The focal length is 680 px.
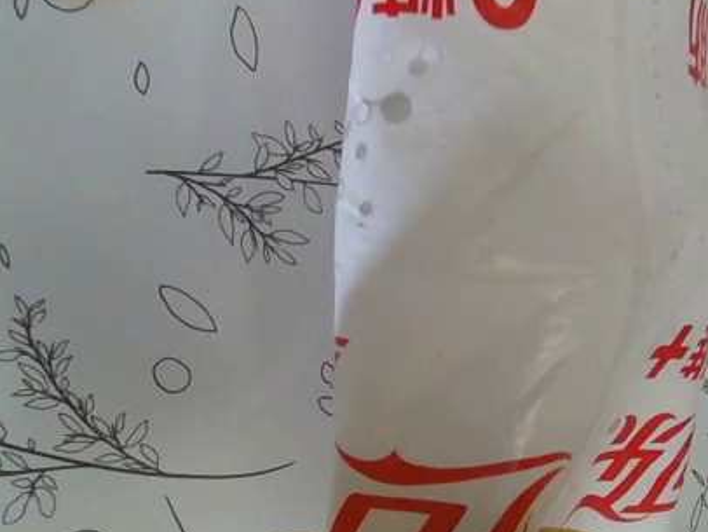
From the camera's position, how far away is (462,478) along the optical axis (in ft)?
0.265

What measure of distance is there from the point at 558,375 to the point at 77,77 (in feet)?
0.275

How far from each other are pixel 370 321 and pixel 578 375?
28mm

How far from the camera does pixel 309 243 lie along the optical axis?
121 mm

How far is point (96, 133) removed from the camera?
110 mm

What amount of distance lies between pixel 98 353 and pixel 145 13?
5.4cm

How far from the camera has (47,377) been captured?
11.0 cm

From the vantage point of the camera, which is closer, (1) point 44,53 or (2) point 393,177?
(2) point 393,177

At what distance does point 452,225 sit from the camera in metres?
0.080

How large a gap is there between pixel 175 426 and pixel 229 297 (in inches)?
0.93

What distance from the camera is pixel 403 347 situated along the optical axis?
3.16 inches

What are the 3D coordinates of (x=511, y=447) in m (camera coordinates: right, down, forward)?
(0.019, 0.022, 0.081)

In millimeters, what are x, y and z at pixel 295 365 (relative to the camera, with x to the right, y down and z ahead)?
(-10, 18, 121)

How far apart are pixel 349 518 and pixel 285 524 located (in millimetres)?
43

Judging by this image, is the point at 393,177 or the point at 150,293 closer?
the point at 393,177

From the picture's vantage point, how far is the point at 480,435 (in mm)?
80

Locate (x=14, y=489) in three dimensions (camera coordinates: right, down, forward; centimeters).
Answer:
(-5.3, 3.5, 10.9)

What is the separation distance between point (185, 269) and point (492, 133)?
5.8cm

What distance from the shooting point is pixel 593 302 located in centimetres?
8.6

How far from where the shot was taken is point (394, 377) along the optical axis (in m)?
0.081
